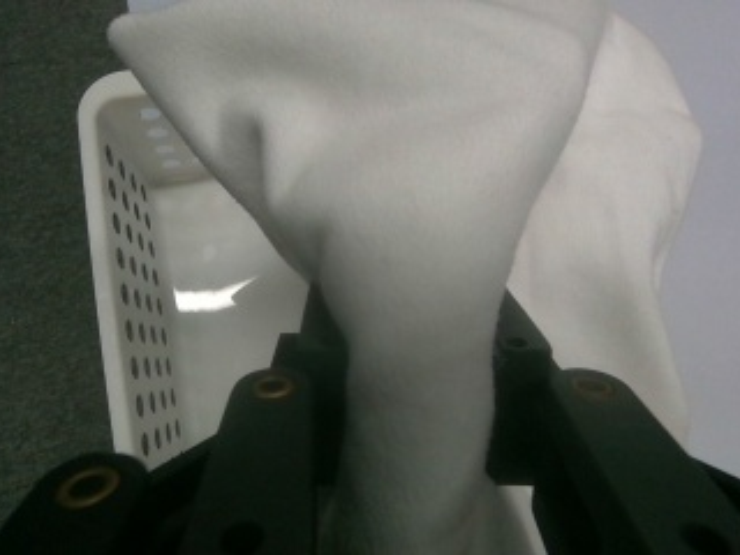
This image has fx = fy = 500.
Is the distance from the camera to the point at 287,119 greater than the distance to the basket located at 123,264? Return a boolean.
false
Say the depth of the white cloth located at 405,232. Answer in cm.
~7.5 cm
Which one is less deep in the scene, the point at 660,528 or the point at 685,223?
the point at 660,528
